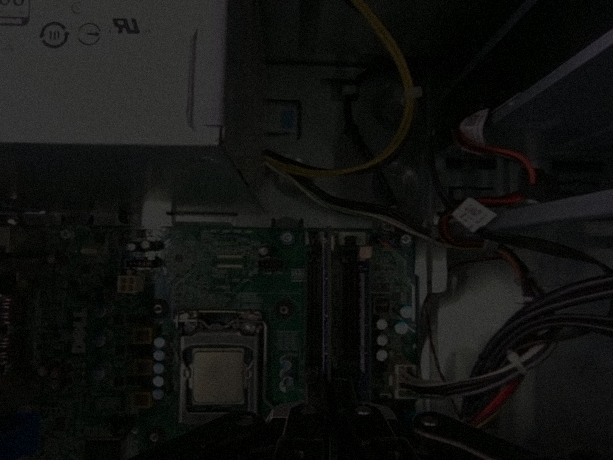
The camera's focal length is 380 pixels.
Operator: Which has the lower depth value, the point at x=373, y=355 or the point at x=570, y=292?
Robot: the point at x=570, y=292
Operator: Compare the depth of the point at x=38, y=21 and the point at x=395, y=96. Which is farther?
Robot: the point at x=395, y=96
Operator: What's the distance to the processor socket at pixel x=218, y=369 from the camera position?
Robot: approx. 22.0 cm
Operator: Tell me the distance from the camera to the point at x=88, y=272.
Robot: approx. 22.7 cm
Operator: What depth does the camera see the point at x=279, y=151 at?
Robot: approx. 24.7 cm
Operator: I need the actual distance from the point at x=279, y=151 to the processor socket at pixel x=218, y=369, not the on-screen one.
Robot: approx. 13.9 cm
